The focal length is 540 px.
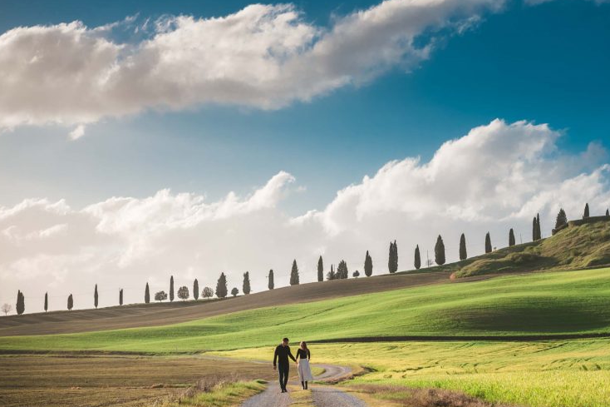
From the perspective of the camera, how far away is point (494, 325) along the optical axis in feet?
257

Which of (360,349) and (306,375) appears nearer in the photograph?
(306,375)

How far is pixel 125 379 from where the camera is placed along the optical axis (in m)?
41.1

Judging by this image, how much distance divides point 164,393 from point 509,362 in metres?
32.3

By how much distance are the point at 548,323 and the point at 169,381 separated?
2297 inches

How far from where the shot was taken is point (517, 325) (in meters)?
77.7

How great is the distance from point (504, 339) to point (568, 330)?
30.0 ft

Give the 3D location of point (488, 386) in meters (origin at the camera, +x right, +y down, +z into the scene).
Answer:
(7.56, 7.55, 22.27)

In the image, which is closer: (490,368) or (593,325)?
(490,368)

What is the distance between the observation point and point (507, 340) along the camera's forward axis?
69778 mm

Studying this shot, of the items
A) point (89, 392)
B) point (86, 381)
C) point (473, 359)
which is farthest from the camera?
point (473, 359)

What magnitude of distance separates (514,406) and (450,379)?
12480 millimetres

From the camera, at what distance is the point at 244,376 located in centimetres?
4269

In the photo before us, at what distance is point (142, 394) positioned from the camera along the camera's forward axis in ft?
101

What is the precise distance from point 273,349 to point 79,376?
3952 cm

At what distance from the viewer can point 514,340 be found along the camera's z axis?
69.5 metres

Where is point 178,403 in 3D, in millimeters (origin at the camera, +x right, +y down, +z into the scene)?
(-5141, 8103, 22077)

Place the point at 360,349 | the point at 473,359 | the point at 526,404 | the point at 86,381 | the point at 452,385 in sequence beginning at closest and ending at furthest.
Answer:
the point at 526,404 < the point at 452,385 < the point at 86,381 < the point at 473,359 < the point at 360,349

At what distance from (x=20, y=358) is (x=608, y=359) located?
6822 centimetres

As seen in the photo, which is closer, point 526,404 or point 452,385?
point 526,404

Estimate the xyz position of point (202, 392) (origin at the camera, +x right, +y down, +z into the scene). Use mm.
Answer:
(-5019, 9242, 26601)

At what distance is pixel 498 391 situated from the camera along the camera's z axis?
20678 millimetres

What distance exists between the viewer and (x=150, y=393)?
30.9 metres
